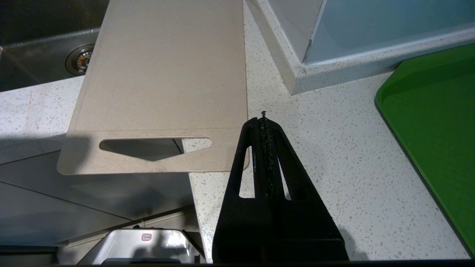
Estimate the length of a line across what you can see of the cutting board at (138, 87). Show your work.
True size ~ 24.7 cm
Endpoints: (81, 87), (245, 87)
Apparent size = 245 - 81 = 164 px
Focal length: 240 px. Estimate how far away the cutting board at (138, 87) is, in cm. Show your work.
Distance from the camera = focal length * true size / apparent size = 240 * 24.7 / 164 = 36.1 cm
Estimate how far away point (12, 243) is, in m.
0.811
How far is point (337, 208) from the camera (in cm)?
26.9
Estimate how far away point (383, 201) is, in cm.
27.3
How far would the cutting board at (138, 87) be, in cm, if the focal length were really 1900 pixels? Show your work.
Distance from the camera = focal length * true size / apparent size = 1900 * 24.7 / 164 = 286.2 cm
